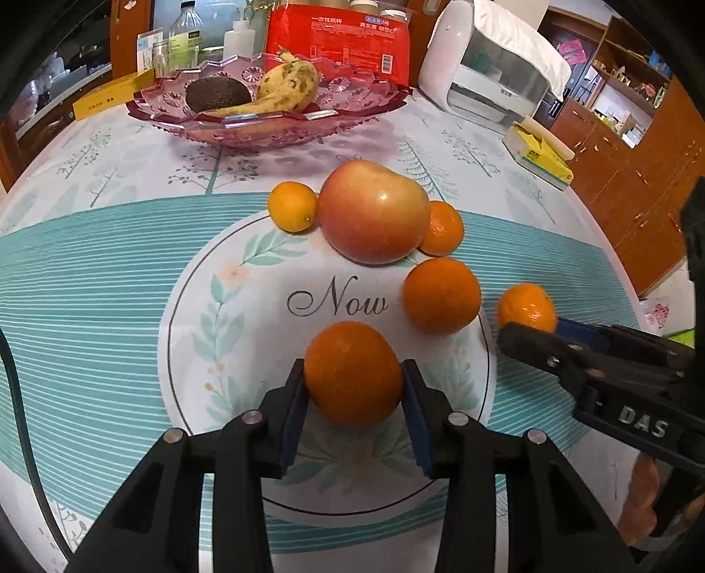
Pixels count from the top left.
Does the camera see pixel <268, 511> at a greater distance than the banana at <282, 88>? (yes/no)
no
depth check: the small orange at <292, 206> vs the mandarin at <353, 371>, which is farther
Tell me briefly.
The small orange.
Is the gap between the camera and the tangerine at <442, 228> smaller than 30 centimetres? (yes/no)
yes
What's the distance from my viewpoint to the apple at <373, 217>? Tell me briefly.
13.1 centimetres.
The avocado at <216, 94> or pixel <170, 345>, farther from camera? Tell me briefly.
The avocado at <216, 94> is the farther one.
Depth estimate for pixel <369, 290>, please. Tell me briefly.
Roughly 16.3 centimetres.
